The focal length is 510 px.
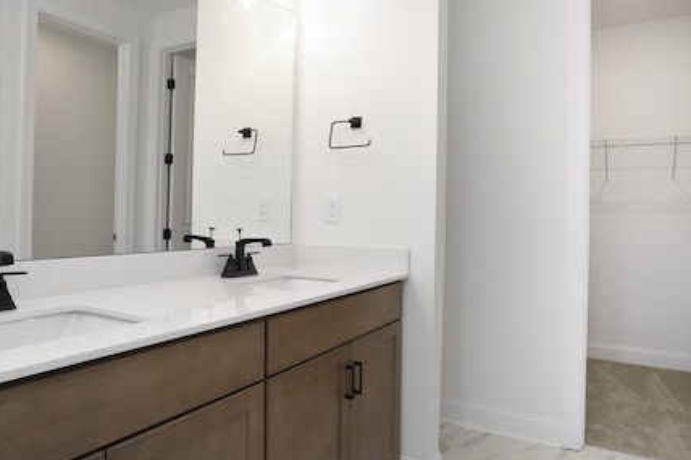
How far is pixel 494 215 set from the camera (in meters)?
2.63

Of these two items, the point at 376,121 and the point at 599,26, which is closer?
the point at 376,121

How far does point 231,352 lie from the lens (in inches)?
45.0

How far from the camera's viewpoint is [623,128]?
3.86 m

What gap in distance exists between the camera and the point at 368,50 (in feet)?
6.89

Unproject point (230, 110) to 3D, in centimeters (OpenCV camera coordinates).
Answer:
(-47, -49, 204)

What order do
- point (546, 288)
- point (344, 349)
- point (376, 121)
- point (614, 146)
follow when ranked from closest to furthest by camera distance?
point (344, 349) < point (376, 121) < point (546, 288) < point (614, 146)

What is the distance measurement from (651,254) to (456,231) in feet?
6.39

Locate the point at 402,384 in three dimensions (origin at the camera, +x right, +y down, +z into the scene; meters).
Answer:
(0.23, 0.62, 2.05)

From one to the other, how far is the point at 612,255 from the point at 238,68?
320 cm

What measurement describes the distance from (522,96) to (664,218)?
6.33ft

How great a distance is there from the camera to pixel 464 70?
269 centimetres

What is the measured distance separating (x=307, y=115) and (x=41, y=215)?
1.22 metres

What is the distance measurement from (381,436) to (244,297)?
849 mm

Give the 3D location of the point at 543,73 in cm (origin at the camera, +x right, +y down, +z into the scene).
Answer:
(97, -77, 249)

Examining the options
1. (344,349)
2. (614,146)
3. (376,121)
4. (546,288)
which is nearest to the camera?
(344,349)

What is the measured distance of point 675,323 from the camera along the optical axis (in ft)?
12.1

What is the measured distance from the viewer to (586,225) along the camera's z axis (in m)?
2.44

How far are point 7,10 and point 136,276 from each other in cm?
81

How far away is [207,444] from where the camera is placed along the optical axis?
1082mm

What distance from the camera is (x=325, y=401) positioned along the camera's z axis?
59.4 inches

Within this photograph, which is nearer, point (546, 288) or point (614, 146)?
point (546, 288)

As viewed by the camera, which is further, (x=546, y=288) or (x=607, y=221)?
(x=607, y=221)
